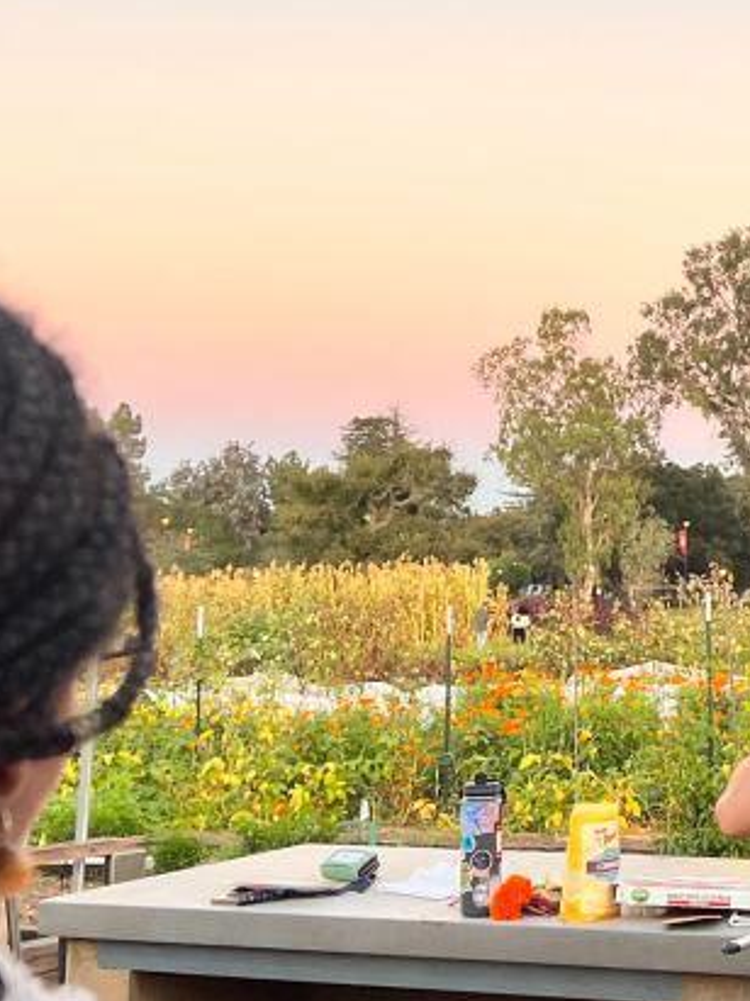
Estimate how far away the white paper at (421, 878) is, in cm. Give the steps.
Edges: (371, 889), (460, 889)
Actual size ≈ 22.0 cm
Size in pixels = 460 - 371 = 89 px
Focal length ≈ 1550 px
Depth = focal length · actual size / size in pixels = 1550 · 22.0 / 89 = 383.1 cm
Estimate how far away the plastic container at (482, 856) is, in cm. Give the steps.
Edges: (483, 776), (476, 918)
Actual size ≈ 32.6 cm
Size in pixels = √((483 - 476)² + (918 - 776)²) = 142 px
Depth = focal length · actual size / size in pixels = 1550 · 32.6 / 142 = 355.8 cm
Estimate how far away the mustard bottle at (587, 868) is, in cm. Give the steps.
Edges: (595, 802), (588, 923)
Actual size ≈ 27.2 cm
Size in pixels = √((595 - 588)² + (923 - 802)²) = 121 px
Depth = focal length · actual size / size in pixels = 1550 · 27.2 / 121 = 348.4 cm
